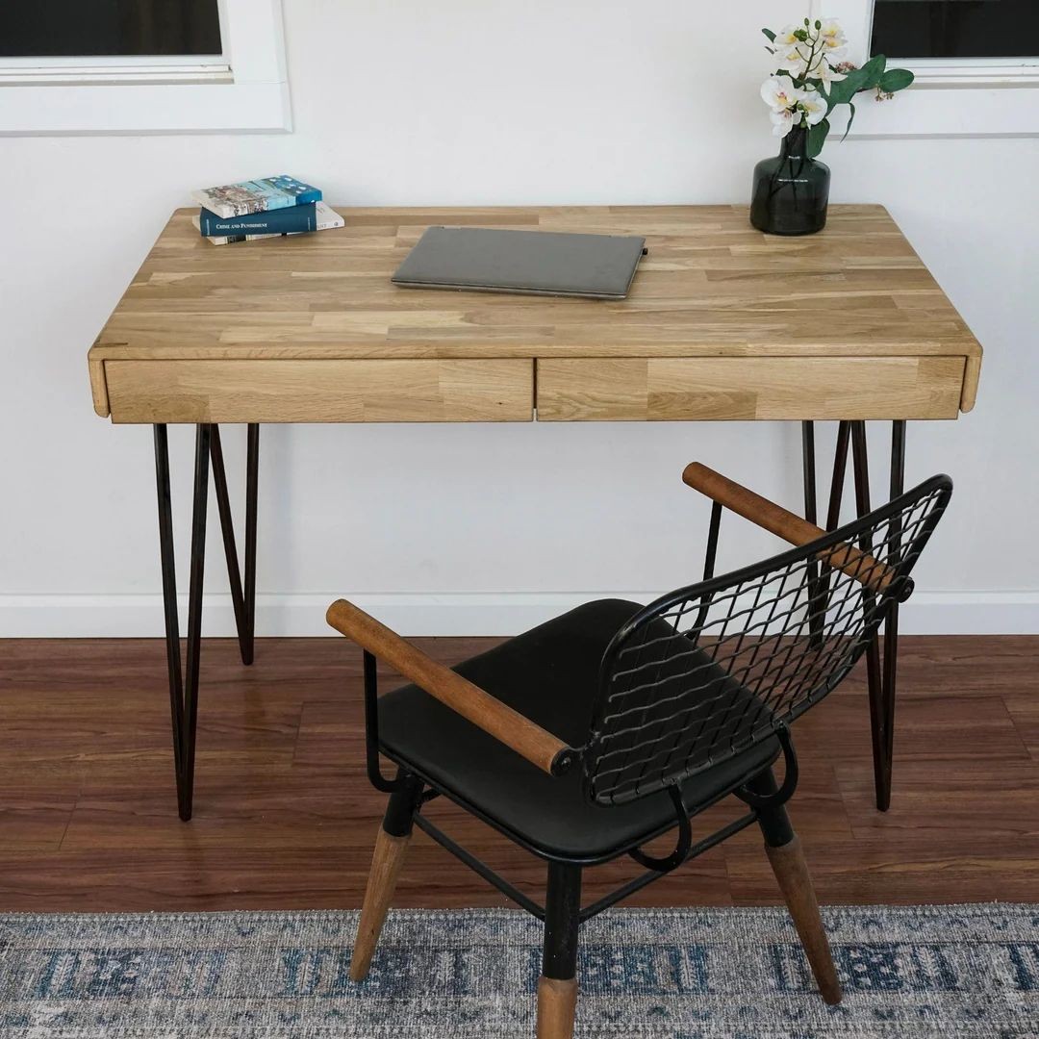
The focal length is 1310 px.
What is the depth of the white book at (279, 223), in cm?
205.7
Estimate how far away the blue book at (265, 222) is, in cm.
200.8
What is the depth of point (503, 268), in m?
1.891
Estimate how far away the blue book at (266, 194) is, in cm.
200.8
